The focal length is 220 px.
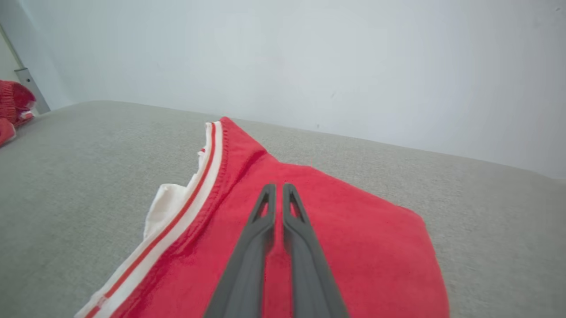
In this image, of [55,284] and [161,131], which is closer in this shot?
[55,284]

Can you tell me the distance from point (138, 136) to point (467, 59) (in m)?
0.634

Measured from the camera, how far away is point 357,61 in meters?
0.511

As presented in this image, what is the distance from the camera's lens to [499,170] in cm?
25.1

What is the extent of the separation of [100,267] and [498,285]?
1.016ft

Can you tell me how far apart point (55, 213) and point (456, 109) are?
2.368 feet

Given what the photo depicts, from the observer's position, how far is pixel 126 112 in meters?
0.416

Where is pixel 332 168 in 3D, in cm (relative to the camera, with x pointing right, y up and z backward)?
(5.8, -1.3, -24.9)

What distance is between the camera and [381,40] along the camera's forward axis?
471 mm

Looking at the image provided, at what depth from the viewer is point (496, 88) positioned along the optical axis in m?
0.444

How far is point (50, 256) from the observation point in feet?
0.602

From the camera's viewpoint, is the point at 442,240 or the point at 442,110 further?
the point at 442,110

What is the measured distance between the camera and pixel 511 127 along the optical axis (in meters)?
0.475

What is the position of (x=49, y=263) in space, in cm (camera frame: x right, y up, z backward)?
(-20.3, -9.2, -17.9)

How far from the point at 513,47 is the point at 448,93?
13.2 centimetres

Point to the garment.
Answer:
[353,220]

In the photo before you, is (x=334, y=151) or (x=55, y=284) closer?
(x=55, y=284)

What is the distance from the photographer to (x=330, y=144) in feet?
0.959
